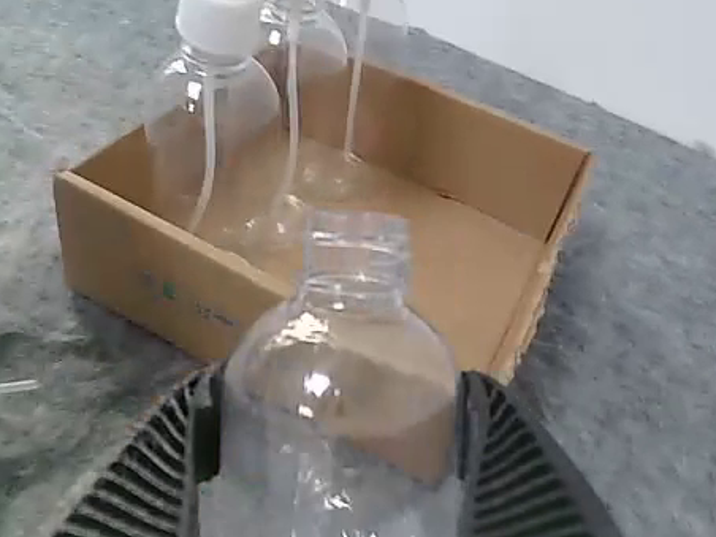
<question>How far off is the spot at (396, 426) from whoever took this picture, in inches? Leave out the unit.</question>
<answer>4.6</answer>
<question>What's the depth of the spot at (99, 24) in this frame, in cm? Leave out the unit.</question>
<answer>38.1</answer>
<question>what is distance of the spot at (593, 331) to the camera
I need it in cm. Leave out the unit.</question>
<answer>27.9</answer>
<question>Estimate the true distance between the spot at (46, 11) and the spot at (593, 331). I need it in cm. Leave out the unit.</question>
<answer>32.6</answer>
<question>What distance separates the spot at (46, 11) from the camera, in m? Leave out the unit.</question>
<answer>0.385</answer>
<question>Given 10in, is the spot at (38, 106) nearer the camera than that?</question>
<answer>no</answer>
